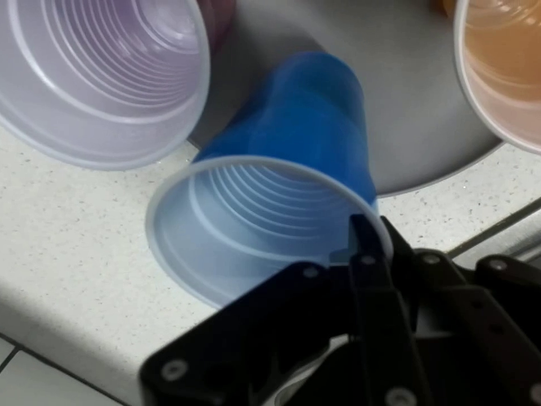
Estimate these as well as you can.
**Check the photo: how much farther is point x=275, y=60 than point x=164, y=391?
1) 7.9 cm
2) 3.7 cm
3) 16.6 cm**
3

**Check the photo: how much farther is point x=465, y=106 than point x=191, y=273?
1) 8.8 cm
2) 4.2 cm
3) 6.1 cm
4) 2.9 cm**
3

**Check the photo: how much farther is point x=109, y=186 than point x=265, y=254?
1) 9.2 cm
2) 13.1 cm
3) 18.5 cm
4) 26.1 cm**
2

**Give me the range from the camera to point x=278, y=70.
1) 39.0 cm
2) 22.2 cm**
2

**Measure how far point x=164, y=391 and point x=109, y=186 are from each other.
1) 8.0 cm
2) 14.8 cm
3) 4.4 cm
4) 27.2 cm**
4

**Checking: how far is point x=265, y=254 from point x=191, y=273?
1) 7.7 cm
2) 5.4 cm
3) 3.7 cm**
3

